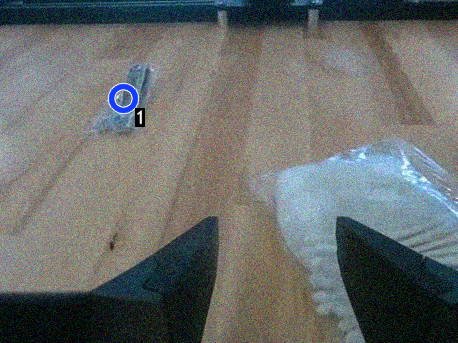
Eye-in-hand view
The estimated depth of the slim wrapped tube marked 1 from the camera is 24.8 centimetres.
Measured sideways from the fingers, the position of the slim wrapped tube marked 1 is 11.6 centimetres to the left.
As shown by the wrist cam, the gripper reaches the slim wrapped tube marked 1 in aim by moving up.
